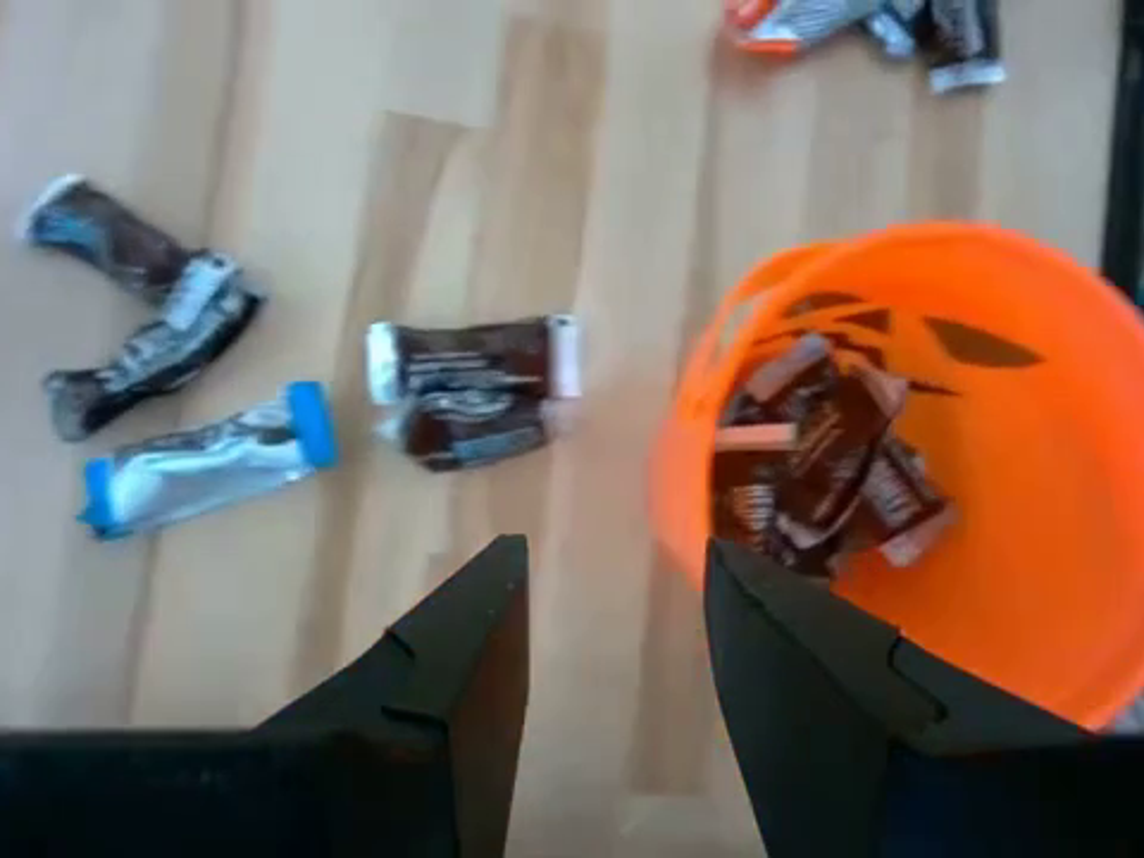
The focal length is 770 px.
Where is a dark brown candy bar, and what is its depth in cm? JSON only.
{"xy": [520, 356], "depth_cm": 29.4}
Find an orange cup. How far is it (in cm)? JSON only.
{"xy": [1054, 592], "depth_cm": 23.7}
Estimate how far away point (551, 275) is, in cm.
30.6
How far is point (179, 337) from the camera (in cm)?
26.9
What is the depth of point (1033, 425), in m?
0.256
